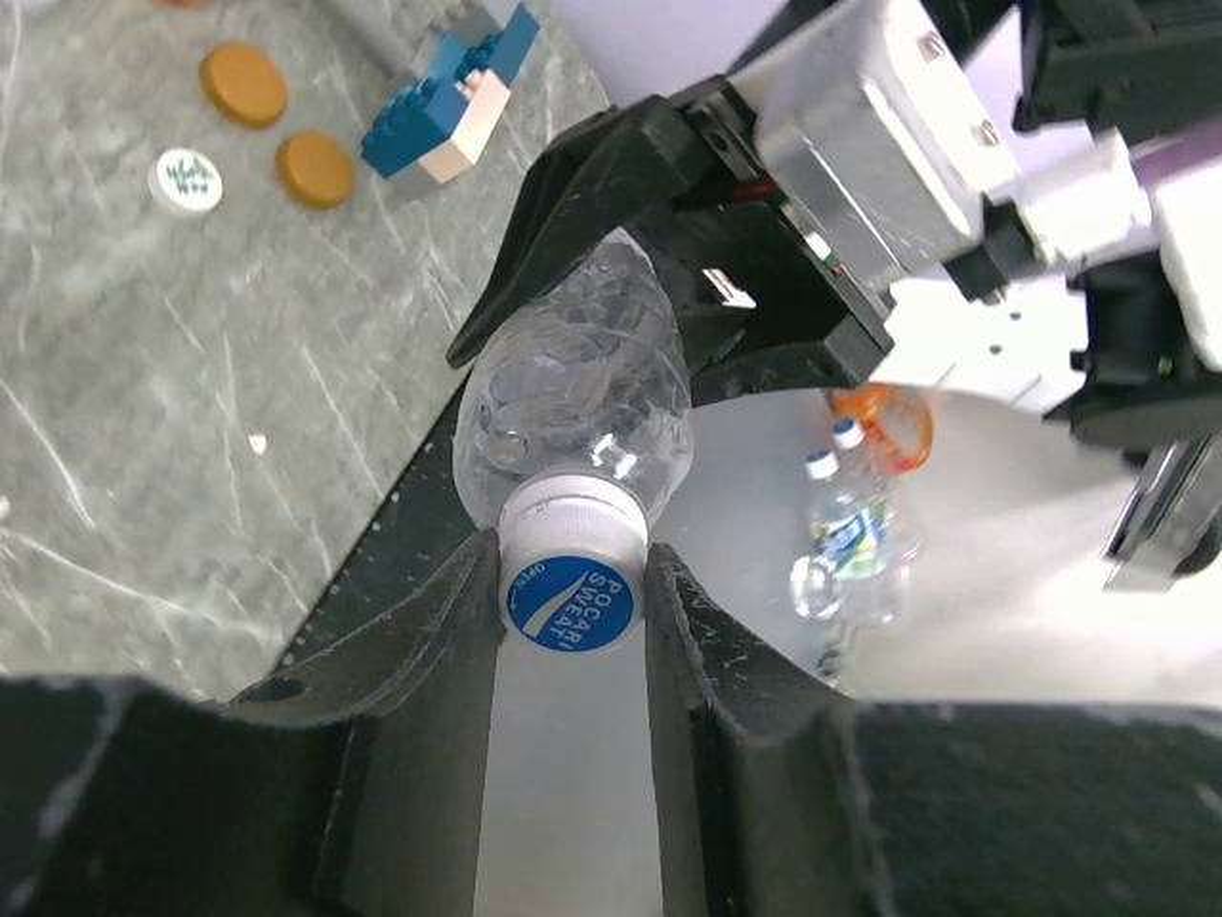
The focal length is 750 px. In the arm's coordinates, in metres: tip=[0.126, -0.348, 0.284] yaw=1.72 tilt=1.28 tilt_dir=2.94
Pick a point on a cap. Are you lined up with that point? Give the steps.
Cap: at (575, 530)
Going straight down, the gripper lands at: (578, 552)
Error right in the picture ≈ -0.011 m
Error up in the picture ≈ 0.002 m
Picture right, in the arm's axes = (cos(yaw), sin(yaw)) = (cos(1.72), sin(1.72)) = (-0.149, 0.989)
Picture up, in the arm's axes = (-sin(yaw), cos(yaw)) = (-0.989, -0.149)
Move = error right × picture right + error up × picture up = -0.011 × (-0.149, 0.989) + 0.002 × (-0.989, -0.149) = (0.000, -0.011) m
Goal = tip + move = (0.126, -0.348) + (0.000, -0.011) = (0.126, -0.359) m
Distance to move = √(0.000² + (-0.011)²) = 0.011 m
Lined up (within 0.02 m)? 0.011 < 0.02, so yes
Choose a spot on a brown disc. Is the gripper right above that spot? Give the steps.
Brown disc: at (239, 77)
Going straight down, the gripper lands at: (578, 552)
Error right in the picture ≈ 0.004 m
Error up in the picture ≈ 0.258 m
Picture right, in the arm's axes = (cos(yaw), sin(yaw)) = (cos(1.72), sin(1.72)) = (-0.149, 0.989)
Picture up, in the arm's axes = (-sin(yaw), cos(yaw)) = (-0.989, -0.149)
Move = error right × picture right + error up × picture up = 0.004 × (-0.149, 0.989) + 0.258 × (-0.989, -0.149) = (-0.256, -0.034) m
Goal = tip + move = (0.126, -0.348) + (-0.256, -0.034) = (-0.130, -0.382) m
Distance to move = √((-0.256)² + (-0.034)²) = 0.258 m
Lined up (within 0.02 m)? 0.258 ≥ 0.02, so no
